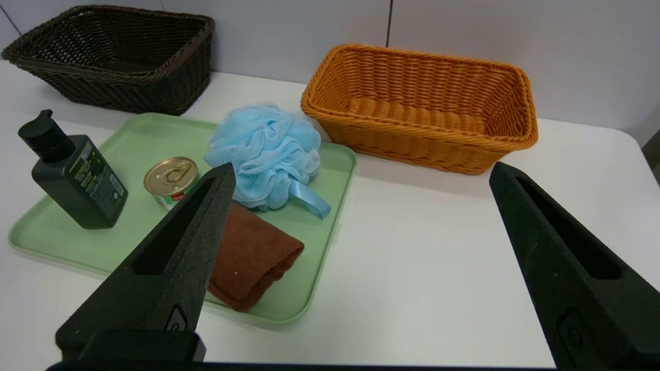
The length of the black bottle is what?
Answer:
Around 0.134 m, longest side.
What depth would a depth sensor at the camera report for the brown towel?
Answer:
Approximately 0.320 m.
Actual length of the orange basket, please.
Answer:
About 0.289 m, I think.
